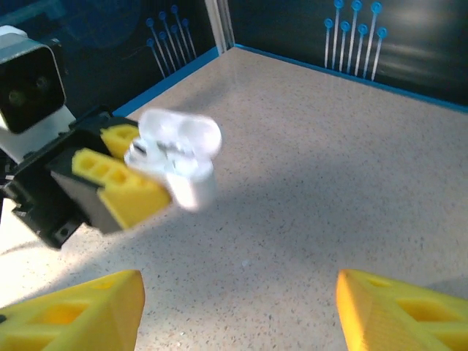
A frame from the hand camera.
From where the picture was taken, the lid at (192, 135) is about 0.166 metres away.
For the lid at (192, 135), the width is 0.023 metres.
